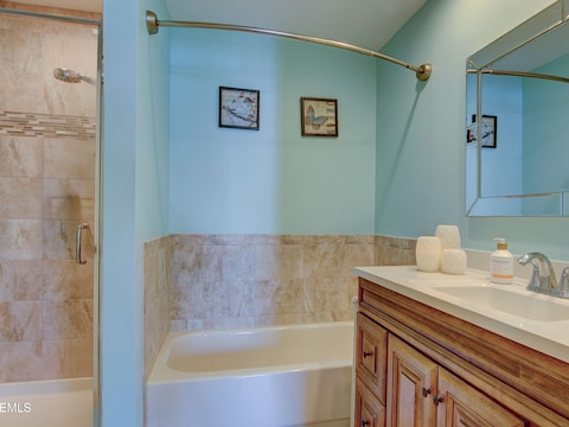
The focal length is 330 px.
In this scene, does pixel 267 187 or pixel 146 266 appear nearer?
pixel 146 266

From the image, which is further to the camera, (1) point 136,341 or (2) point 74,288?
(2) point 74,288

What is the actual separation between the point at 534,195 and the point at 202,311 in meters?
1.97

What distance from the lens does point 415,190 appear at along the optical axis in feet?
6.45

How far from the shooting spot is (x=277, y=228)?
93.5 inches

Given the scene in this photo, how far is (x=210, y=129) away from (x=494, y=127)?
1682 mm

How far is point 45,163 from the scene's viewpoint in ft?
7.52

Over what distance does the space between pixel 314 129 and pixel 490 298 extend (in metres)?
1.65

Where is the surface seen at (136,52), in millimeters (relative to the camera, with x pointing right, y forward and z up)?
(-576, 1373, 634)

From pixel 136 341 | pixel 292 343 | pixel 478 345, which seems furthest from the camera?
pixel 292 343

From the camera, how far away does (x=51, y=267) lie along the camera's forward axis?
7.52ft

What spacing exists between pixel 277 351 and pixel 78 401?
1.29 m

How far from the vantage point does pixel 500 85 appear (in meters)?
1.37

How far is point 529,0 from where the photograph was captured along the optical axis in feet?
3.96

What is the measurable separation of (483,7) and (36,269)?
292cm

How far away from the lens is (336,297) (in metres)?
2.44

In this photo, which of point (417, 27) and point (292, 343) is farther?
point (292, 343)

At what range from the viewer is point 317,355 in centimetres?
230

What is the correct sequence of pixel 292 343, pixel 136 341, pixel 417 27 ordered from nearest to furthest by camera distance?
pixel 136 341 → pixel 417 27 → pixel 292 343

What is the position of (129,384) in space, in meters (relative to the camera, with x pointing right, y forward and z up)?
(-0.60, 1.37, -0.68)

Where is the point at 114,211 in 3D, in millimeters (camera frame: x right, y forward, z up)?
(-652, 1353, 7)

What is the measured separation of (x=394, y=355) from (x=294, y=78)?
76.8 inches

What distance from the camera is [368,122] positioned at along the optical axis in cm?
250
